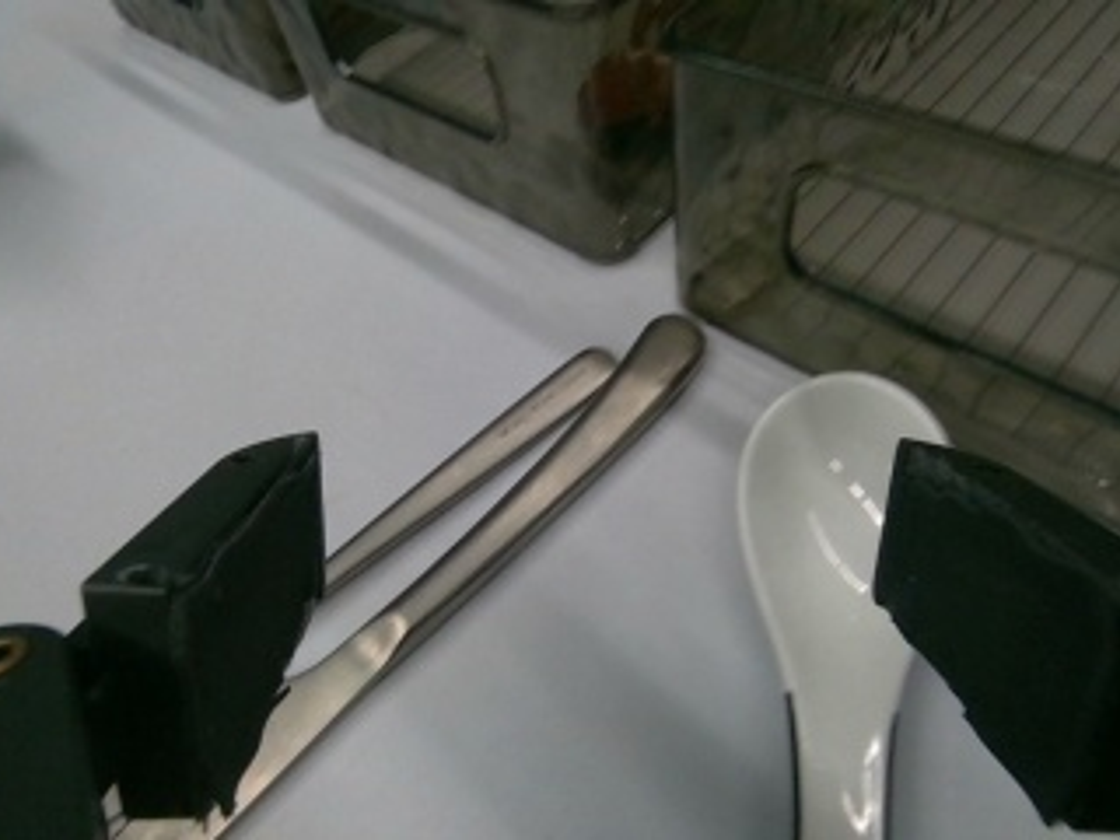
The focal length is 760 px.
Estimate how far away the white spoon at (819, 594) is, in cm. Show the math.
Physical size ≈ 7.4 cm
Edge pixels: (797, 741), (853, 375)
Apparent size = √((853 − 797)² + (741 − 375)²) = 370 px
Depth = focal length × physical size / apparent size = 760 × 7.4 / 370 = 15.2 cm
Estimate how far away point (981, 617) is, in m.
0.077
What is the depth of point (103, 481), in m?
0.212
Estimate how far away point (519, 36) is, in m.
0.177
